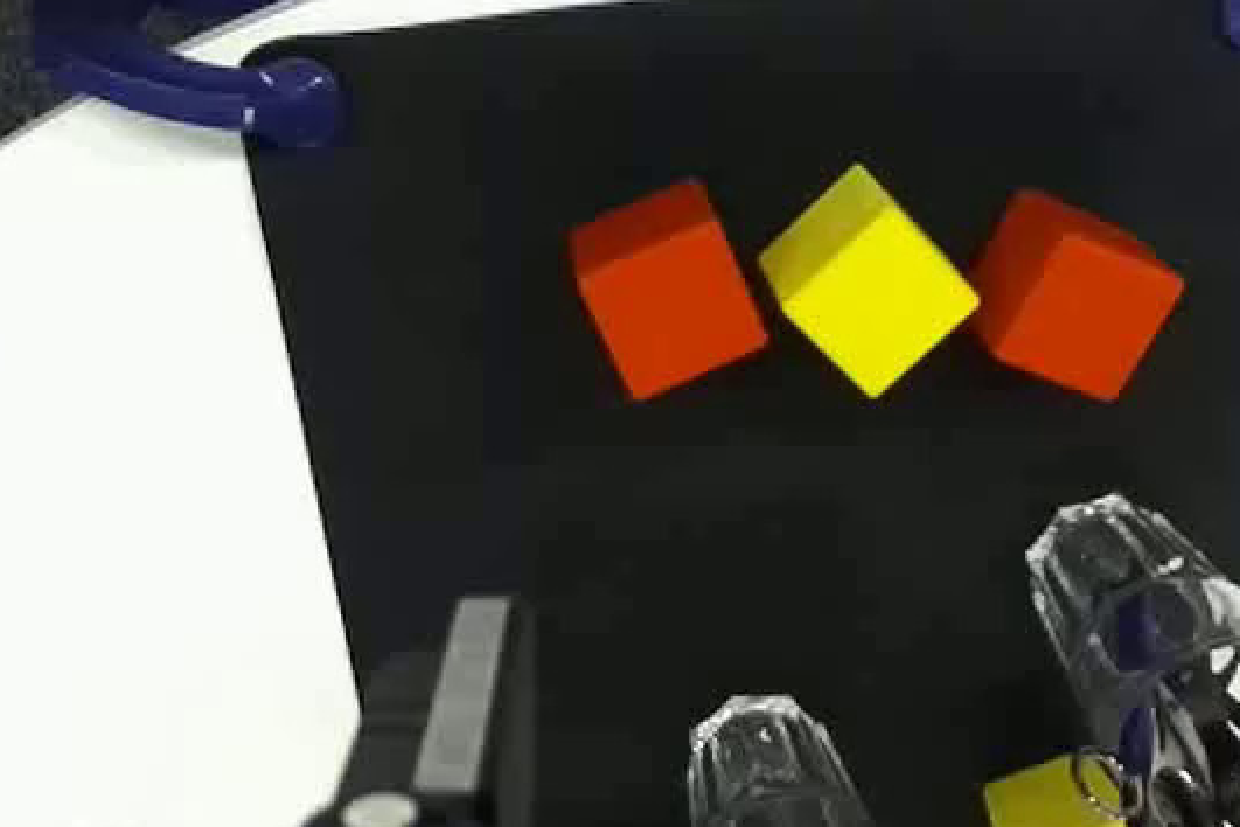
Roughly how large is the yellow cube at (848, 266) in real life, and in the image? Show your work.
Physical size ≈ 6.4 cm
Opposite edges: (801, 215), (926, 353)
Size in the image = sqrt((926 - 801)^2 + (353 - 215)^2) = 186 px
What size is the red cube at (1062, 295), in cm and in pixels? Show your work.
Physical size ≈ 6.5 cm
Opposite edges: (981, 255), (1151, 340)
Size in the image = sqrt((1151 - 981)^2 + (340 - 255)^2) = 190 px
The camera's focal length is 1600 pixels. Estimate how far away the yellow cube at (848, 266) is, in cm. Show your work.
Distance = focal length * physical size / size in the image = 1600 * 6.4 / 186 = 55.1 cm
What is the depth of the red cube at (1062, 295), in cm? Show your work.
Distance = focal length * physical size / size in the image = 1600 * 6.5 / 190 = 54.7 cm
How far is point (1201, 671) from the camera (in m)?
0.546
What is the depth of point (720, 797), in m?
0.621
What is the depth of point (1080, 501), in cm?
63.8
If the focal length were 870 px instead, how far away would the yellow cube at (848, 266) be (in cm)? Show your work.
Distance = focal length * physical size / size in the image = 870 * 6.4 / 186 = 29.9 cm
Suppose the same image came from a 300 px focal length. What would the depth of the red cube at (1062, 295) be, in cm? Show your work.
Distance = focal length * physical size / size in the image = 300 * 6.5 / 190 = 10.3 cm
